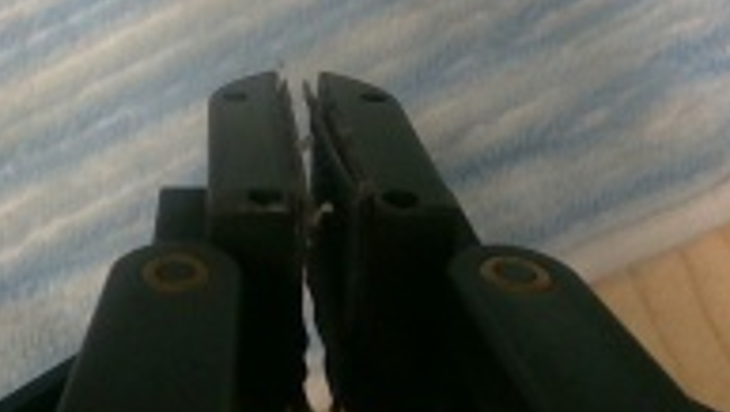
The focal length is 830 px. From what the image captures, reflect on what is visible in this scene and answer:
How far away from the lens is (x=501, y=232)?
158 mm

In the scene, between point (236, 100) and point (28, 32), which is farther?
point (28, 32)

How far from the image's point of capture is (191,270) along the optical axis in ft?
0.241

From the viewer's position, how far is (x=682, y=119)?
16.0 centimetres

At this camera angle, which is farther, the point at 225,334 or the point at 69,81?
the point at 69,81

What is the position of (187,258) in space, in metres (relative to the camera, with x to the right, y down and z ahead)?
(-0.016, 0.005, 0.074)

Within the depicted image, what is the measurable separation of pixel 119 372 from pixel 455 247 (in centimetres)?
3.5

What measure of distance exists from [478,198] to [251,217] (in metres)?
0.083

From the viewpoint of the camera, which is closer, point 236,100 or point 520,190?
point 236,100

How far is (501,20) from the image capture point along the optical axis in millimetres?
151

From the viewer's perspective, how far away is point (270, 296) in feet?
0.265

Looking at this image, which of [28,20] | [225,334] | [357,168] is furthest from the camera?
[28,20]

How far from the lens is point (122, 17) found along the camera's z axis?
138 mm

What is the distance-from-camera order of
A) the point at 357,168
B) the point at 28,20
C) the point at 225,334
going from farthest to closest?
the point at 28,20 > the point at 357,168 > the point at 225,334

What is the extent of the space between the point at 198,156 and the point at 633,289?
8.3 cm

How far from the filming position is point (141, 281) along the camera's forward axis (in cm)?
7.0

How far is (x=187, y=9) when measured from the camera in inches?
5.51

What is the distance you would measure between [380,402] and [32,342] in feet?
0.280

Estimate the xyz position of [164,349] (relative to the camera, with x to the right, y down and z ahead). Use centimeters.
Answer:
(-1.5, 1.1, 6.3)

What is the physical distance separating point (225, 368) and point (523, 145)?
10.4 centimetres

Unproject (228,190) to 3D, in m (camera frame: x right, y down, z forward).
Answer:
(-0.014, -0.001, 0.081)

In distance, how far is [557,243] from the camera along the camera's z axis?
160 millimetres

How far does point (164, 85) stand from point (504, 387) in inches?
3.73
